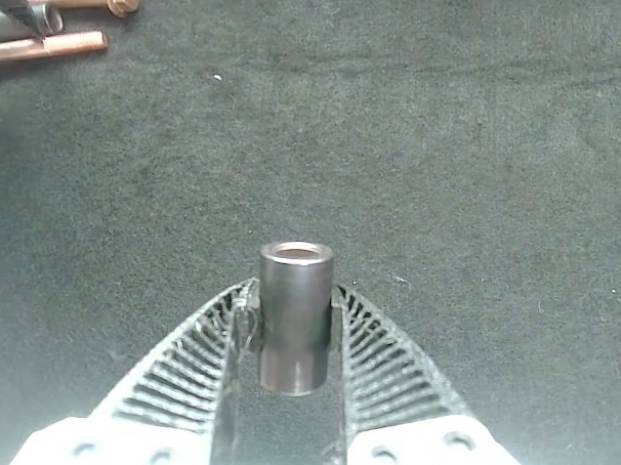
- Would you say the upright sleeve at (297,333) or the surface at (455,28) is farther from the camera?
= surface at (455,28)
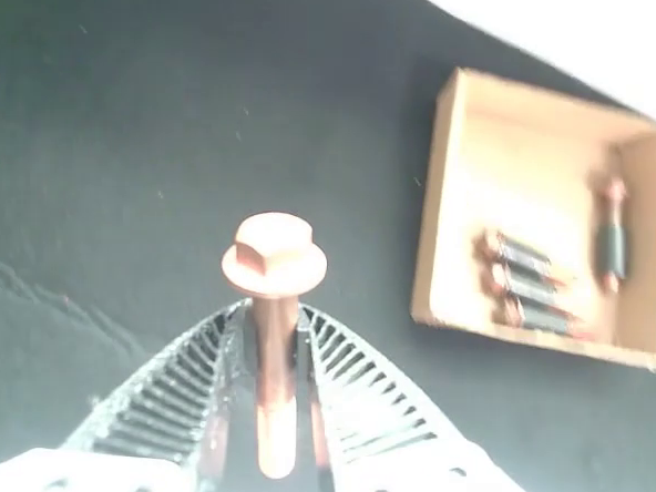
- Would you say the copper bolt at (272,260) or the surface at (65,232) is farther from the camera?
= surface at (65,232)
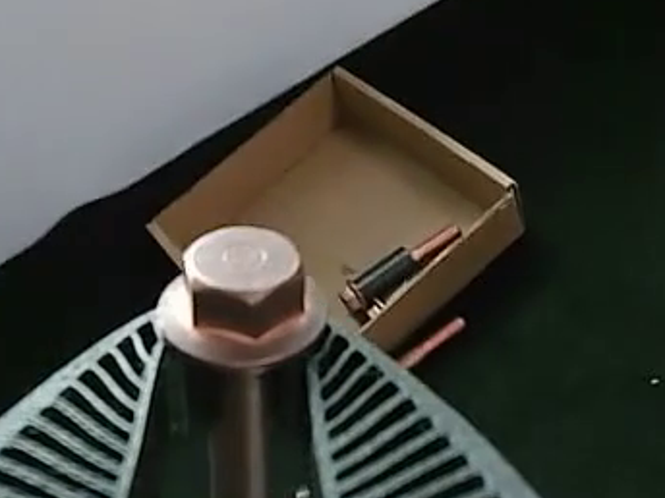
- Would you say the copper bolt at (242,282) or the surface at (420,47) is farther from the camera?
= surface at (420,47)
